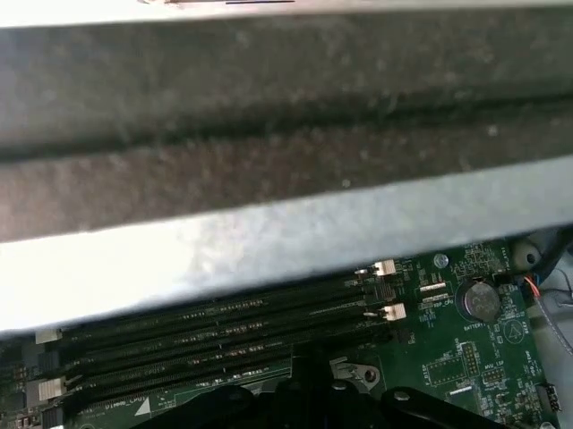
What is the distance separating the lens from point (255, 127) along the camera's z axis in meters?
0.024

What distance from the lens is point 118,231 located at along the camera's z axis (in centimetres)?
2.2

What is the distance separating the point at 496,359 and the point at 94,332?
0.197 metres

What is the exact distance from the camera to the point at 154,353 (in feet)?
0.504

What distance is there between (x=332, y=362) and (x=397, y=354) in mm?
34

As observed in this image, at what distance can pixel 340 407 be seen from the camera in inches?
3.51

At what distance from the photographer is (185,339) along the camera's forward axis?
0.157m

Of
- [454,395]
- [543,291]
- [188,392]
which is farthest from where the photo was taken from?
[543,291]

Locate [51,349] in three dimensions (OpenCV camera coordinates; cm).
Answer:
(-9.0, 5.0, 13.4)

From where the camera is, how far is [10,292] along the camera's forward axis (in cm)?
2.1

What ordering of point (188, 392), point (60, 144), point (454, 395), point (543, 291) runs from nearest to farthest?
1. point (60, 144)
2. point (188, 392)
3. point (454, 395)
4. point (543, 291)

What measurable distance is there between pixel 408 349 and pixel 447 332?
0.023m

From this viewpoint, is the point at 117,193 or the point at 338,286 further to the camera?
the point at 338,286

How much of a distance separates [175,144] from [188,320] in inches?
5.93

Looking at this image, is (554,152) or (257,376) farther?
(257,376)

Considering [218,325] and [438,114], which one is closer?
[438,114]

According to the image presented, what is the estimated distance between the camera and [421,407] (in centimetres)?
9.2

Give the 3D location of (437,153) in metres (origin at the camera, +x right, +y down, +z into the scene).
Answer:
(0.011, -0.005, 0.027)

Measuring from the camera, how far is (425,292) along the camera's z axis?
0.183 m

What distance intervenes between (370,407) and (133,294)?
0.276 ft

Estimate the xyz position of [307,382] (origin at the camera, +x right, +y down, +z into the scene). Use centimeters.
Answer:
(0.7, 5.2, 11.1)

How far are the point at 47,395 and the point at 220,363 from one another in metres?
0.066

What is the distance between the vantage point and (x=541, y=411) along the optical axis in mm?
182
